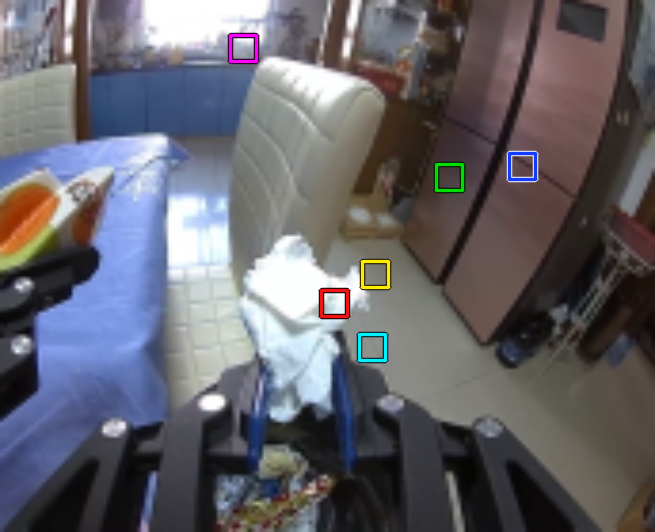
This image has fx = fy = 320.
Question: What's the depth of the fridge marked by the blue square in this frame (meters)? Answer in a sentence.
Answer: Its depth is about 1.07 meters.

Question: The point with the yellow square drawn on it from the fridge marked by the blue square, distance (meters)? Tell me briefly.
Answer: Looks like 0.89 meters.

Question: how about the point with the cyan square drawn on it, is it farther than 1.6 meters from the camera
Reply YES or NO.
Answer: NO

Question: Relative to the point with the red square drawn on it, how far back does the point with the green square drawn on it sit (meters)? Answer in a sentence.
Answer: The point with the green square drawn on it sits 1.37 meters further back.

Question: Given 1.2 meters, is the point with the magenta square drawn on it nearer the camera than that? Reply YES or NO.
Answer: NO

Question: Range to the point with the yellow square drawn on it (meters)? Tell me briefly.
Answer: Close to 1.65 meters.

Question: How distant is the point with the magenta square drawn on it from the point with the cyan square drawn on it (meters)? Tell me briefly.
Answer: 3.24 meters or so.

